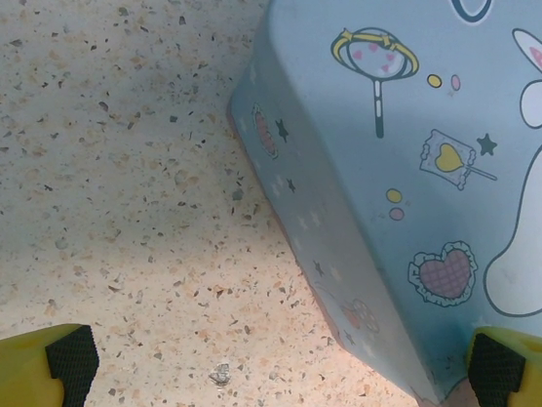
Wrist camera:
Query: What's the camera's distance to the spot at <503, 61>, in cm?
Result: Around 10.8 cm
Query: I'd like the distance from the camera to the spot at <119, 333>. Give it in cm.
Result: Around 14.0 cm
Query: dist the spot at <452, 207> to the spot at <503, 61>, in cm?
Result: Around 4.7 cm
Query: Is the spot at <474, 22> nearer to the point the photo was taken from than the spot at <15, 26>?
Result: Yes
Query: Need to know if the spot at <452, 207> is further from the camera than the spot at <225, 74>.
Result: No
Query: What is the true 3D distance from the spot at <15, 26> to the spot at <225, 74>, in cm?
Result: Around 7.7 cm
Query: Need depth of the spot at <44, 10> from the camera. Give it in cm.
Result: Around 13.9 cm
